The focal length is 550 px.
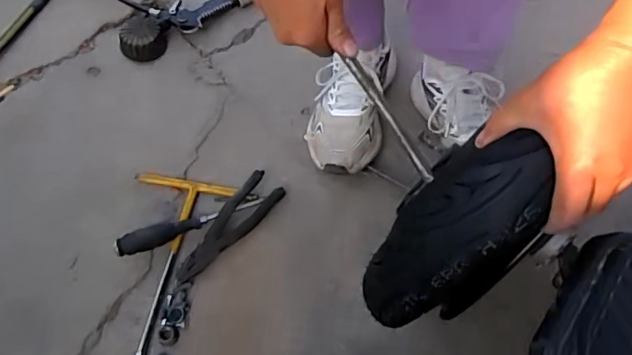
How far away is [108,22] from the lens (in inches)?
37.55

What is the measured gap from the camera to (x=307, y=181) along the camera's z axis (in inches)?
30.83

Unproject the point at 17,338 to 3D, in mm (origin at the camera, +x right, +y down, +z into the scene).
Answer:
(-380, 206, 687)

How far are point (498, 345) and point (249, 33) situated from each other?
61.6cm

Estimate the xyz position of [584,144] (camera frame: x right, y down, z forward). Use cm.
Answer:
(17.6, -2.1, 36.1)

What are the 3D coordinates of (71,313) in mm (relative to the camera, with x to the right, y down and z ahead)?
(-320, 178, 705)

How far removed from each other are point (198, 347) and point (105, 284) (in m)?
0.158

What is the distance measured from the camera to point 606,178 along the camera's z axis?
36.4 centimetres

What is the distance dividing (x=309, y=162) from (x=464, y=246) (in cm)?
41.4

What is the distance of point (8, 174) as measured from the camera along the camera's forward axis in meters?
0.823

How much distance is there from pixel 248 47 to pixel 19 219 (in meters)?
0.440

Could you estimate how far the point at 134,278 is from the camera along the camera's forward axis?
0.724 metres

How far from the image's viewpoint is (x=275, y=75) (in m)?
0.879

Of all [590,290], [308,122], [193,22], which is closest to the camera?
[590,290]

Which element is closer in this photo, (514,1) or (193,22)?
(514,1)

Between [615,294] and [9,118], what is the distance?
0.864 metres

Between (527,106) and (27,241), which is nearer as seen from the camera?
(527,106)

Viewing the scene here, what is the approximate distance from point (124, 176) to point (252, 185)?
0.201 meters

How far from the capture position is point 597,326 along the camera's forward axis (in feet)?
1.219

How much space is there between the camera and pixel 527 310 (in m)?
0.655

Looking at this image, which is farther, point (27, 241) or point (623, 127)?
point (27, 241)

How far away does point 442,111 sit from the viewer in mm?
729

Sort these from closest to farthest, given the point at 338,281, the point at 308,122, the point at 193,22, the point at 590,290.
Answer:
the point at 590,290 → the point at 338,281 → the point at 308,122 → the point at 193,22
